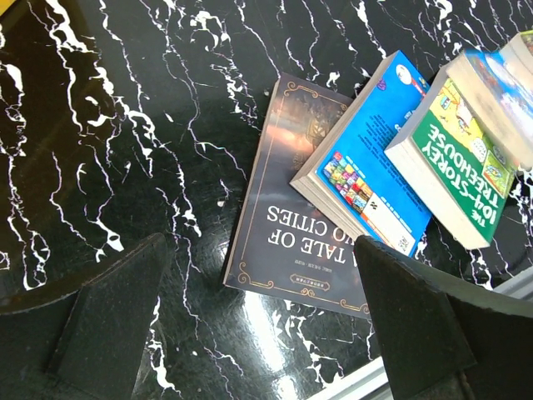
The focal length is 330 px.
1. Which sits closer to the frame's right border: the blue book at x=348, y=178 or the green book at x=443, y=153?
the green book
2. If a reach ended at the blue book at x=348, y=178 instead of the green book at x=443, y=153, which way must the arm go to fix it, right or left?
right
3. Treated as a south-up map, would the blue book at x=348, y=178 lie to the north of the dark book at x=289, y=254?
no
